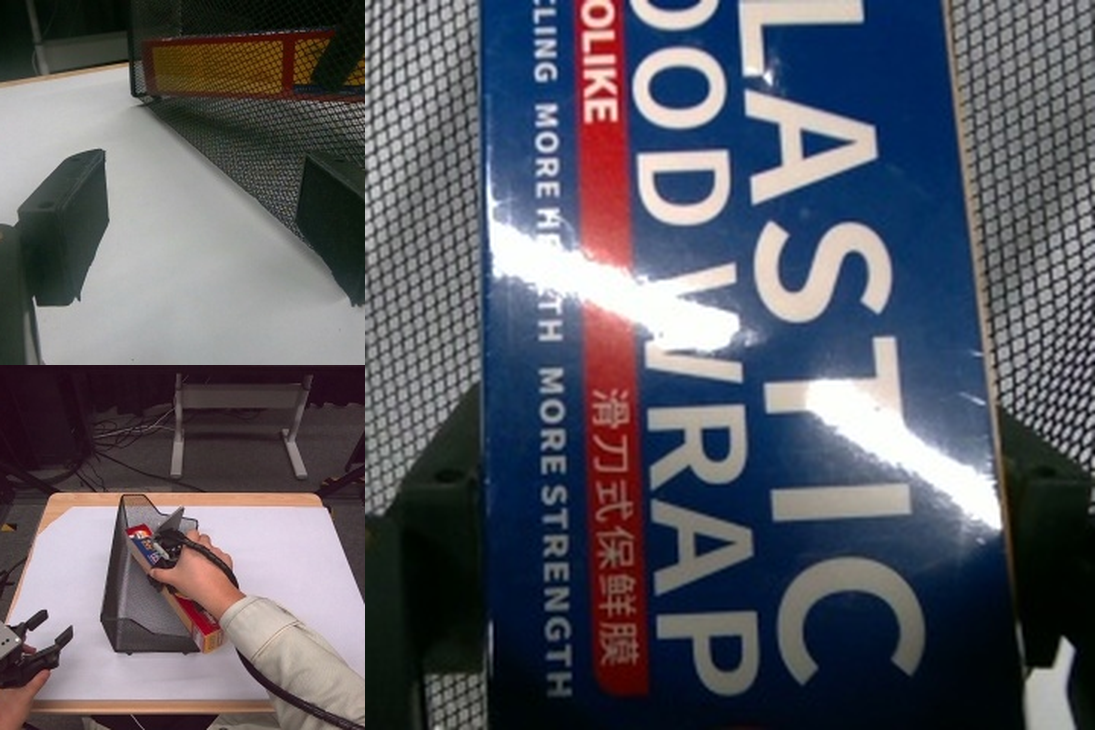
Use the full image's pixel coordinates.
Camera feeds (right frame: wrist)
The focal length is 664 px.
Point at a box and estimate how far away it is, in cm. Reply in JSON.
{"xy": [731, 351], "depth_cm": 6.2}
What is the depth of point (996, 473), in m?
0.062
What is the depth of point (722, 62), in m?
0.066
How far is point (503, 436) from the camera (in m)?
0.062
